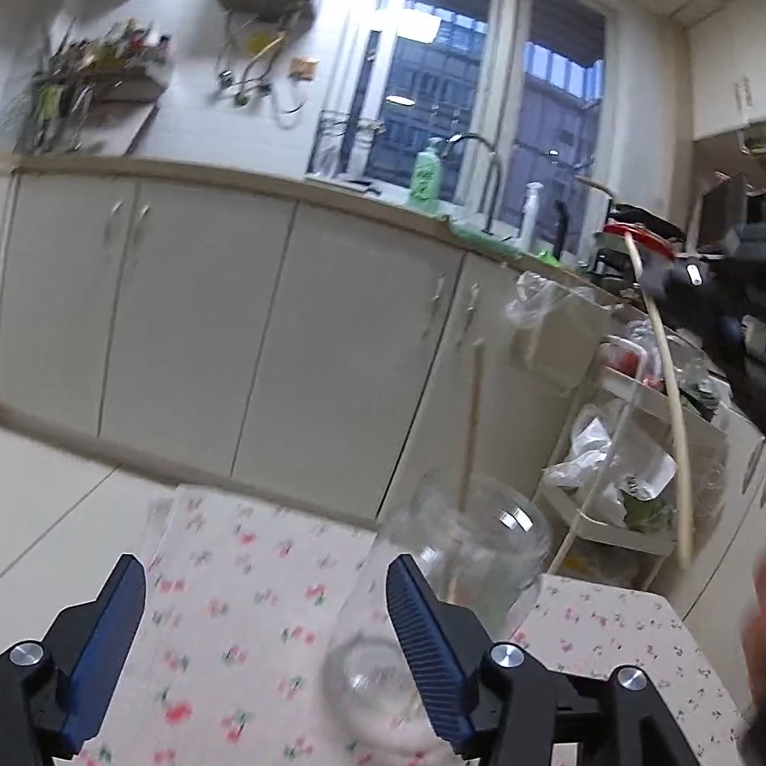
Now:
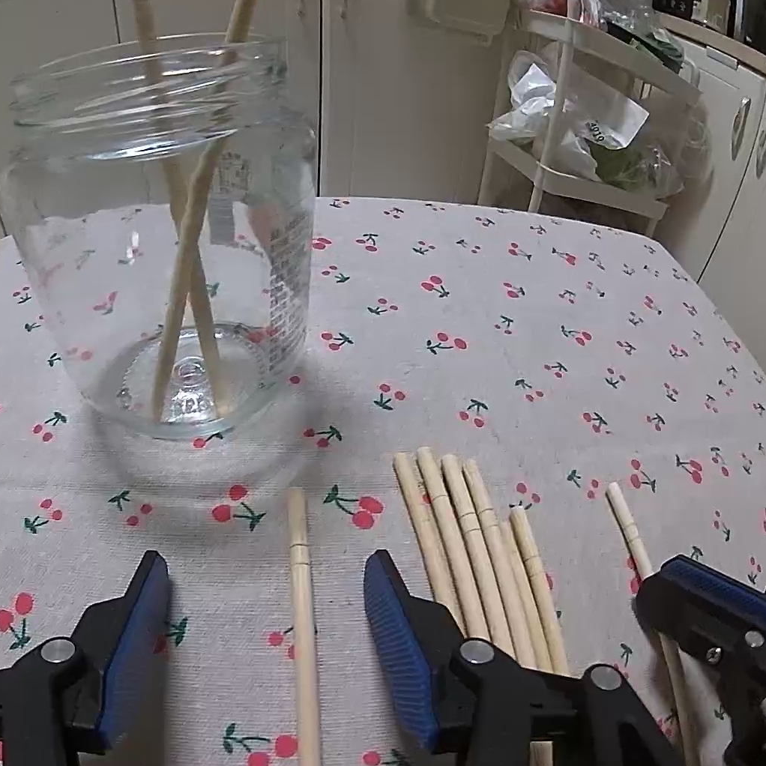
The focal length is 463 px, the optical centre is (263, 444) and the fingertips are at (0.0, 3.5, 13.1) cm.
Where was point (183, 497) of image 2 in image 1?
[389, 753]
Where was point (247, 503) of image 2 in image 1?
[425, 762]
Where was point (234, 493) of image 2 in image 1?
[417, 756]
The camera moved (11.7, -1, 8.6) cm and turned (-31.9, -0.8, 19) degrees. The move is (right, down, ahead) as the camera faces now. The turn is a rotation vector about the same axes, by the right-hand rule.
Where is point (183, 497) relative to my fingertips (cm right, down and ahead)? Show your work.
Same point in image 1: (389, 753)
Lens distortion: too large to triangulate
Depth by eye ≈ 14.1 cm
Right of the camera = (x − centre x) × depth ÷ focal length = (183 − 263) × 14.1 ÷ 463 = -2.4 cm
Down from the camera = (y − centre y) × depth ÷ focal length = (497 − 444) × 14.1 ÷ 463 = 1.6 cm
From the fingertips = (right, down, depth) − fingertips = (-2.4, 1.6, 14.1) − (0.0, 3.5, 13.1) = (-2.4, -1.9, 1.0) cm
If I closed now, would that point be between the fingertips? no
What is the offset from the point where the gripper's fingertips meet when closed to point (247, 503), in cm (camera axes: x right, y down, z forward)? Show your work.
Same point in image 1: (425, 762)
Lens distortion: too large to triangulate
Depth by eye ≈ 14.0 cm
Right of the camera = (x − centre x) × depth ÷ focal length = (247 − 263) × 14.0 ÷ 463 = -0.5 cm
Down from the camera = (y − centre y) × depth ÷ focal length = (503 − 444) × 14.0 ÷ 463 = 1.8 cm
From the fingertips = (right, down, depth) − fingertips = (-0.5, 1.8, 14.0) − (0.0, 3.5, 13.1) = (-0.5, -1.7, 0.9) cm
If I closed now, would that point be between the fingertips? maybe
